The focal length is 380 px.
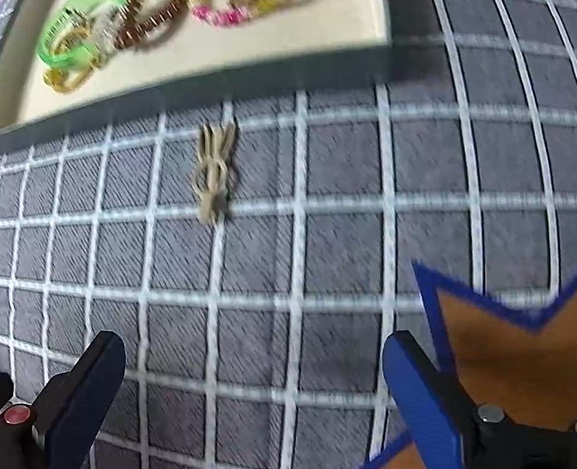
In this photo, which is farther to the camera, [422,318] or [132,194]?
[132,194]

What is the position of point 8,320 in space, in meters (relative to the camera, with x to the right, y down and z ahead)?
(-0.194, 0.061, 0.207)

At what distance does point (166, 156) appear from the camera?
193 millimetres

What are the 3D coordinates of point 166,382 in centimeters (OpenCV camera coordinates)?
(-6.0, 7.4, 17.2)

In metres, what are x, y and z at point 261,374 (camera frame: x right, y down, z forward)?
(-0.012, 0.063, 0.162)

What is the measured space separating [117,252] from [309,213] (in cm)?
10.6

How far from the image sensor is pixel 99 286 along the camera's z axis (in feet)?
0.623

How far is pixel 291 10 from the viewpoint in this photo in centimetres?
18.7

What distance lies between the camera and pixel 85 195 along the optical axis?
0.203 metres

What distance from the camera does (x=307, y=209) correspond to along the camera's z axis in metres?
0.170

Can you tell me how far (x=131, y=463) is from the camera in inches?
6.66

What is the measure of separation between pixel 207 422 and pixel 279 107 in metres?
0.159

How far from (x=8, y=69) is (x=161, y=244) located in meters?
0.225

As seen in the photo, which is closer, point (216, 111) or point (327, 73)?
point (327, 73)

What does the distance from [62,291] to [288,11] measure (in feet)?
0.695

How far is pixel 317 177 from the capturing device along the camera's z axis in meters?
0.171

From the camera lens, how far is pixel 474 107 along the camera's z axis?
0.522 feet

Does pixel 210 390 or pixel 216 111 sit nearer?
pixel 210 390

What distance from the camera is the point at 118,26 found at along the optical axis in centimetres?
20.6

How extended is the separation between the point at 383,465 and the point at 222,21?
244 millimetres

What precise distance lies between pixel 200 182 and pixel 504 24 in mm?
190
